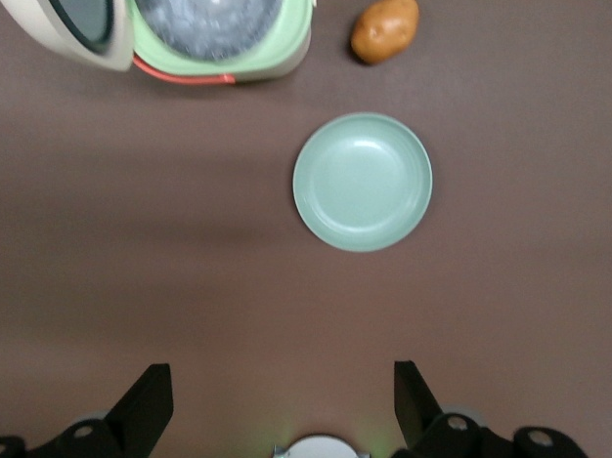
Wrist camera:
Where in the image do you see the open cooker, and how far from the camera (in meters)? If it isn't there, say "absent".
column 228, row 37, 0.352 m
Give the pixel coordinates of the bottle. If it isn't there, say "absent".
absent
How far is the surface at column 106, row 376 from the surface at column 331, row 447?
0.432 m.
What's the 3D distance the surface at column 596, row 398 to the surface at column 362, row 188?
0.574 m.
